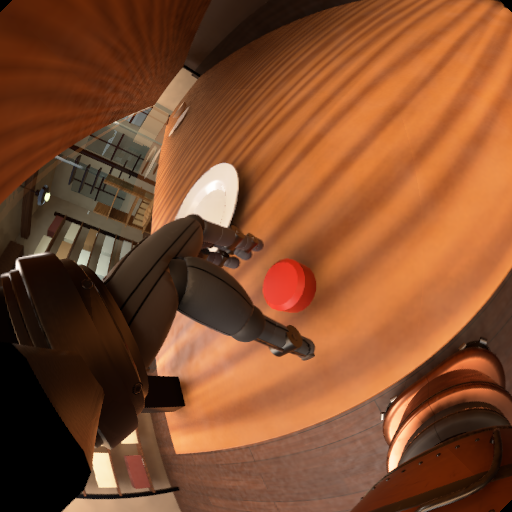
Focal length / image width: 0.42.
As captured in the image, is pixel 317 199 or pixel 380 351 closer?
pixel 380 351

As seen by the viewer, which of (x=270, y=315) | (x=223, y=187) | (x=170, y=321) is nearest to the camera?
(x=170, y=321)

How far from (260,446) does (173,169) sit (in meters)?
1.712

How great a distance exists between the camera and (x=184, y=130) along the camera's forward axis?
3.062ft

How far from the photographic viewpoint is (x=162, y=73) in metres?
1.222

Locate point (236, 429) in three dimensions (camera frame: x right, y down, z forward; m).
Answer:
(-0.021, 0.184, 0.173)

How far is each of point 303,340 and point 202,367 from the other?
0.617 ft

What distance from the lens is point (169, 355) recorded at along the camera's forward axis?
318 millimetres

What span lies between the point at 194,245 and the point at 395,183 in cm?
15.6

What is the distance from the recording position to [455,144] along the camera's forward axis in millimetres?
100

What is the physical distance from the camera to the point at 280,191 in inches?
9.34

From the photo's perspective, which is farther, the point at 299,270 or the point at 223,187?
the point at 223,187

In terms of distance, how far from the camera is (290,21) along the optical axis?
54.3cm

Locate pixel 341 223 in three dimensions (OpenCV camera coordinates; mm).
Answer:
(72, -27, 169)

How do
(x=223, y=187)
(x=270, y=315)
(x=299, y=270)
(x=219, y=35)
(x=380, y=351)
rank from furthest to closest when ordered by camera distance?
(x=219, y=35) > (x=223, y=187) > (x=270, y=315) > (x=299, y=270) > (x=380, y=351)

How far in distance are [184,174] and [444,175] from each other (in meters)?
0.608

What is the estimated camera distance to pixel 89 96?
332mm

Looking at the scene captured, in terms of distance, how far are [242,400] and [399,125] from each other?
312 millimetres

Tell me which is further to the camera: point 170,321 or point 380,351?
point 380,351

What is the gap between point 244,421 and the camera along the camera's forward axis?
0.561 feet

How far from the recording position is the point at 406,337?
0.106 m

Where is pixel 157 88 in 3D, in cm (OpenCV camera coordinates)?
(-107.7, -183.2, 164.6)

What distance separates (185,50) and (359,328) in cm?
249.8
